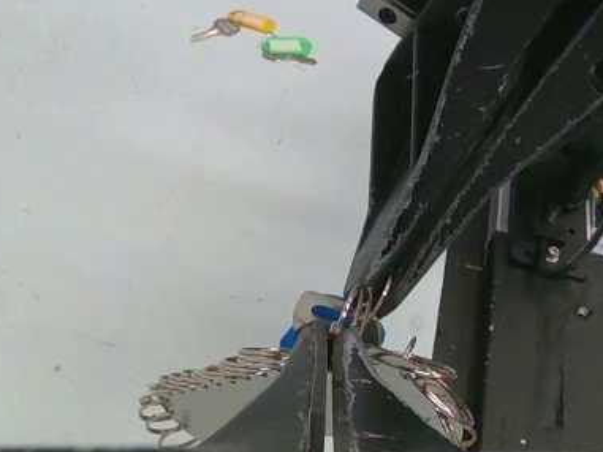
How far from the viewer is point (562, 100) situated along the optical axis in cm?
14.6

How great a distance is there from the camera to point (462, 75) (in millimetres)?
149

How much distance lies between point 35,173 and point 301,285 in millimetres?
229

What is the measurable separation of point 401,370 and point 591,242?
0.37 meters

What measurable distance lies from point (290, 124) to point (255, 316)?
0.671 ft

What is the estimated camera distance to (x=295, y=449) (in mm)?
78

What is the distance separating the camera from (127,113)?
556mm

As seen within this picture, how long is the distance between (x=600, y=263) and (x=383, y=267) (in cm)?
42.7

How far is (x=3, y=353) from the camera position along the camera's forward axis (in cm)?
41.1

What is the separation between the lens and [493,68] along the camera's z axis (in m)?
0.15

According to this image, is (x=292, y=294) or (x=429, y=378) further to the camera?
(x=292, y=294)

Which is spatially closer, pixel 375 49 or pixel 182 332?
pixel 182 332

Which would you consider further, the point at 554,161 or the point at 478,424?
the point at 554,161

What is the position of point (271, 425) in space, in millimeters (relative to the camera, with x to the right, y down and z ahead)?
(-4, 29, 88)

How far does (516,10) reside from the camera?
0.459ft

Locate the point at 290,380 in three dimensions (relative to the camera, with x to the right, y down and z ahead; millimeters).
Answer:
(-2, 28, 109)

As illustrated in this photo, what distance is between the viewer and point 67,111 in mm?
547

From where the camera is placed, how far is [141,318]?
44.0cm

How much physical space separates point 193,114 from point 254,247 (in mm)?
151

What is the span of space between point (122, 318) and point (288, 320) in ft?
0.39

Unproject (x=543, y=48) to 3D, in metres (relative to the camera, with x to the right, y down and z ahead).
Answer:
(0.058, -0.042, 0.147)

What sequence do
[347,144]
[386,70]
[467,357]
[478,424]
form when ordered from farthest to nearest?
[347,144] → [467,357] → [478,424] → [386,70]

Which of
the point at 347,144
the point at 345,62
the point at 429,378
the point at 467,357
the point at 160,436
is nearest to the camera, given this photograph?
the point at 429,378
